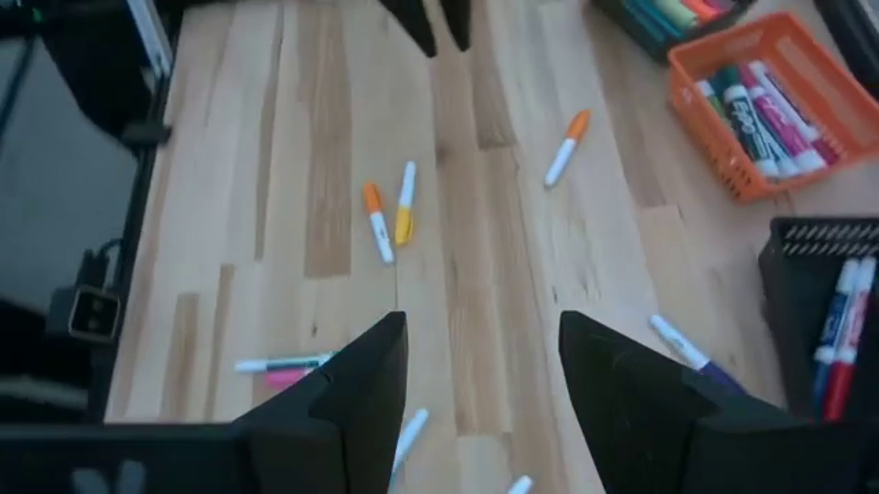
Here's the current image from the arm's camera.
Which lateral direction increases the gripper's distance from the black basket located at <813, 242>?

Left.

From the camera's view, to reach the black basket located at <813, 242>, which way must the purple-capped marker located at <673, 340> travel horizontally?

Right.

To get to the black basket located at <813, 242>, does the purple-capped marker located at <673, 340> need to travel up or down in the frame?

Up.

